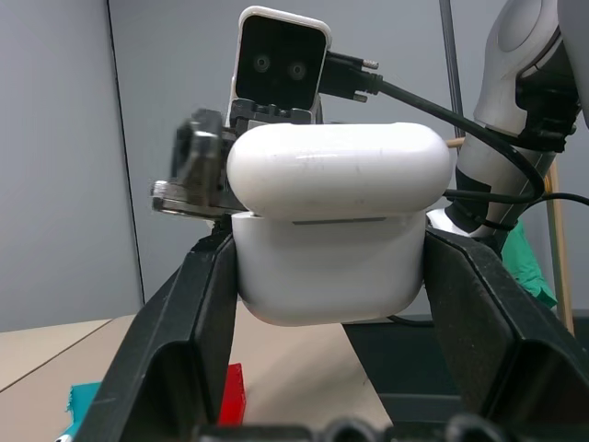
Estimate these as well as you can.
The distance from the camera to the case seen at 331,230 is 0.089 metres.
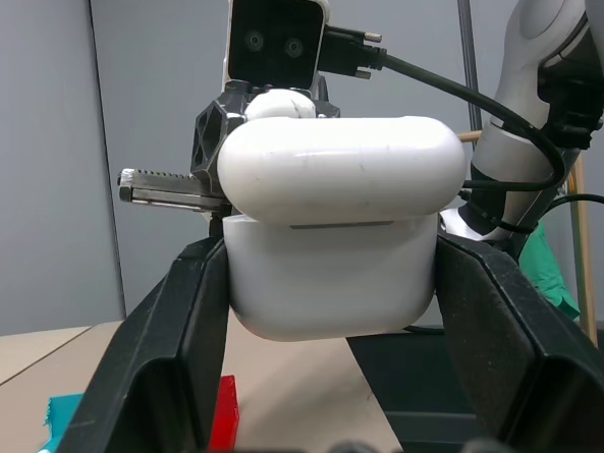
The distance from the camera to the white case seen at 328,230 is 0.088 metres.
